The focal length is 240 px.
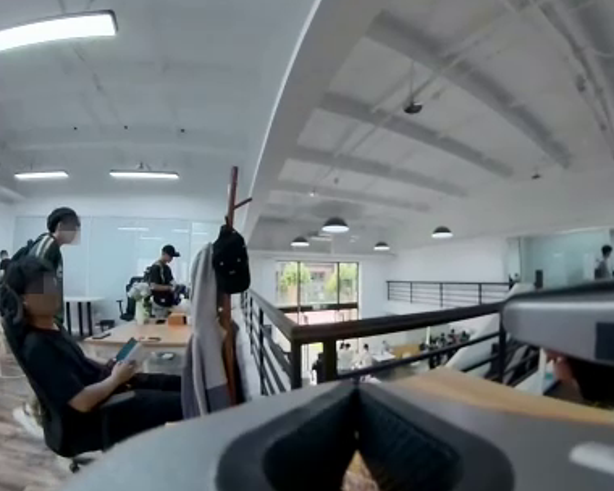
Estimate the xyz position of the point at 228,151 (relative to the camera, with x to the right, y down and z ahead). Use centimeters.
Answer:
(-153.1, -181.7, 457.6)

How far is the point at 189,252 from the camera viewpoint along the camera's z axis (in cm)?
493.3

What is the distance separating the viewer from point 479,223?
17.883 feet

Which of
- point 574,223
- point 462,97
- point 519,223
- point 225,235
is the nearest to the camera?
point 225,235

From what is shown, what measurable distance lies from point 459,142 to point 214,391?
5.147 metres

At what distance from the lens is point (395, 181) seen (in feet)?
17.908

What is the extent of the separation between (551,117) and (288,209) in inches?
235.90

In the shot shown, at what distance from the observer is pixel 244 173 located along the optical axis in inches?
198.64

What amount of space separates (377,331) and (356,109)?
3436mm

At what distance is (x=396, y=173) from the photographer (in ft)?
17.031

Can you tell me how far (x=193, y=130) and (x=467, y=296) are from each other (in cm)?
715.5

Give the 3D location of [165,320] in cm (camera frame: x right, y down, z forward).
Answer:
(-137.6, 69.5, 217.4)

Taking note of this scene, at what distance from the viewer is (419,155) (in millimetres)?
4538

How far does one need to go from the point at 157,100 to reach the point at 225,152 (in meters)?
1.656

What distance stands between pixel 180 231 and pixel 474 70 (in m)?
5.611

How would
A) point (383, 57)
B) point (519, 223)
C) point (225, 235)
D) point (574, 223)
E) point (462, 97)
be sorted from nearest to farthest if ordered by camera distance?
1. point (225, 235)
2. point (383, 57)
3. point (462, 97)
4. point (574, 223)
5. point (519, 223)

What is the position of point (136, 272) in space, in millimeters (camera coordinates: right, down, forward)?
(-3460, 485, 4543)

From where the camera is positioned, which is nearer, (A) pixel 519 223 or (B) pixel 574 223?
(B) pixel 574 223

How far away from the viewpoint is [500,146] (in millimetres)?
3719

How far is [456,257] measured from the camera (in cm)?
585.8

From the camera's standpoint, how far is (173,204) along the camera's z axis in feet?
15.872

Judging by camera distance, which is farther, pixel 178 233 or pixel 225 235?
pixel 178 233
